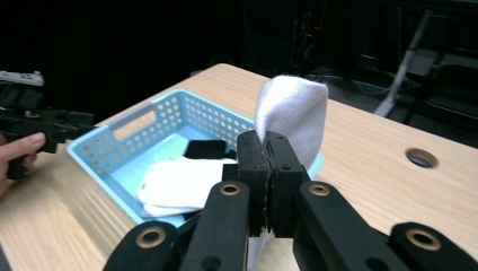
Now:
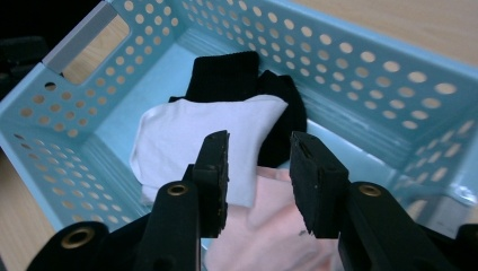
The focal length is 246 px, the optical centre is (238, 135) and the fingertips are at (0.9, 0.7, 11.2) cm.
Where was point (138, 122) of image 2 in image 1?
[145, 170]
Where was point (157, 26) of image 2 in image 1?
[169, 120]
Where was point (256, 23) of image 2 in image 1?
[228, 125]
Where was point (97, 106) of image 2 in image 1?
[121, 157]
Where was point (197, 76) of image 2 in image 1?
[190, 148]
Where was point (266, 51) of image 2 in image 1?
[231, 140]
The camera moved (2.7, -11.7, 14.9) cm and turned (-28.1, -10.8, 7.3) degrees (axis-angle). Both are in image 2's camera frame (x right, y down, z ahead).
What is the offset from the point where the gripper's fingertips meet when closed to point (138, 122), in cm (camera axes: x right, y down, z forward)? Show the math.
Same point in image 1: (145, 170)
Lens distortion: small
Corrected for the turn = (145, 170) rotated by (28.1, 10.8, -7.3) degrees = (190, 56)
Shift in y = 56 - 122 = -66 px
Pixels from centre = 56 - 135 = -79 px
Depth = (focal length * move down - pixels from centre * move ahead) / shift = (246 * (-11.7) - (-79) * 14.9) / (-66) = (-2878.2 - (-1177.1)) / (-66) = -1701.1 / (-66) = 25.8 cm
Right of the camera = (x - centre x) * depth / focal length = (138 - 238) * 25.8 / 246 = -10.5 cm
Down from the camera = (y - centre y) * depth / focal length = (122 - 135) * 25.8 / 246 = -1.4 cm
Offset = (right, down, depth) - fingertips = (-10.5, -1.4, 25.8) - (0.9, 0.7, 11.2) = (-11.4, -2.1, 14.6) cm
Between the fingers? no
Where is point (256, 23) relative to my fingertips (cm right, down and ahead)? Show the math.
Same point in image 1: (228, 125)
Lens distortion: small
Corrected for the turn = (228, 125) rotated by (28.1, 10.8, -7.3) degrees = (267, -12)
Shift in y = -12 - 23 = -35 px
Pixels from centre = -12 - 135 = -147 px
Depth = (focal length * move down - pixels from centre * move ahead) / shift = (246 * (-11.7) - (-147) * 14.9) / (-35) = (-2878.2 - (-2190.3)) / (-35) = -687.9 / (-35) = 19.7 cm
Right of the camera = (x - centre x) * depth / focal length = (256 - 238) * 19.7 / 246 = 1.4 cm
Down from the camera = (y - centre y) * depth / focal length = (23 - 135) * 19.7 / 246 = -9.0 cm
Offset = (right, down, depth) - fingertips = (1.4, -9.0, 19.7) - (0.9, 0.7, 11.2) = (0.5, -9.7, 8.5) cm
Between the fingers? no
